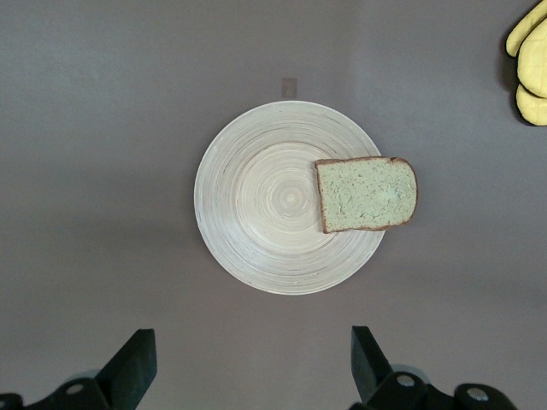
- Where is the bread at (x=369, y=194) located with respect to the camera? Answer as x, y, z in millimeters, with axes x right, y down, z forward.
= (136, -21, 482)
